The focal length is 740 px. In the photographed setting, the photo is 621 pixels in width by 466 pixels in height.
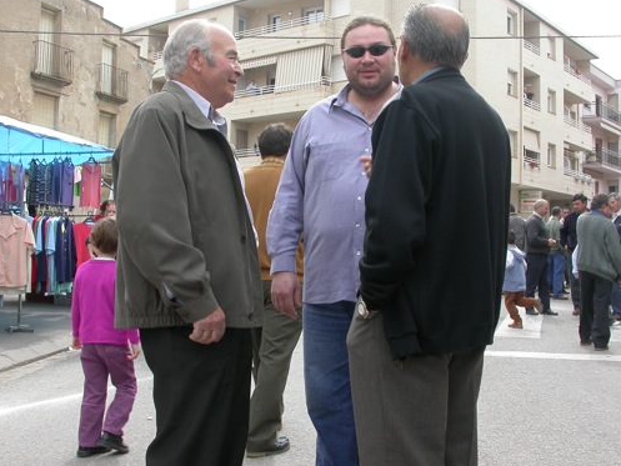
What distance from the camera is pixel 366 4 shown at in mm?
34991

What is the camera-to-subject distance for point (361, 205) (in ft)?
10.3

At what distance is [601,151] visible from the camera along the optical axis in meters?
52.0

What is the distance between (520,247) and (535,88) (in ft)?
93.8

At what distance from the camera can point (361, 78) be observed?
130 inches

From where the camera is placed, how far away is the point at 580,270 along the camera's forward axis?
30.1ft

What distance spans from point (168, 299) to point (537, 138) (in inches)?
1582

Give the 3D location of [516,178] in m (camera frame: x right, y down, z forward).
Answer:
(10.51, -2.80, 37.63)

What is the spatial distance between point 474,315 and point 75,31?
89.9 feet

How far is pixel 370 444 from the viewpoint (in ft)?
7.80

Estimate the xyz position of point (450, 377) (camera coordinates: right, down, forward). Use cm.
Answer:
(47, 49, 247)

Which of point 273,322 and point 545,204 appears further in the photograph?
point 545,204

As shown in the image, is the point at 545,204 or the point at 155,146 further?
the point at 545,204

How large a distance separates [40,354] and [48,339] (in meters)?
0.78

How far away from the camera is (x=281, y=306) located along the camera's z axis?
3310 millimetres

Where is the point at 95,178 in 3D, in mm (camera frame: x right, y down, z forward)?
(-3933, -1006, 13488)

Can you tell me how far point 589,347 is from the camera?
9.23 metres

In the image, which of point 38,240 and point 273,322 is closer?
point 273,322

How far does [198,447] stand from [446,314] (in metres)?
1.02

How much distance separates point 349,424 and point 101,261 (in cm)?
246

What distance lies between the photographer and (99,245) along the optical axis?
4.96 metres

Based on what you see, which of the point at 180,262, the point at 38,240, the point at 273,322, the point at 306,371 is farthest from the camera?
the point at 38,240

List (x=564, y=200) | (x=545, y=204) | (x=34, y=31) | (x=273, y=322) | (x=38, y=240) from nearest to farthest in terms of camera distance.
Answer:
(x=273, y=322), (x=38, y=240), (x=545, y=204), (x=34, y=31), (x=564, y=200)
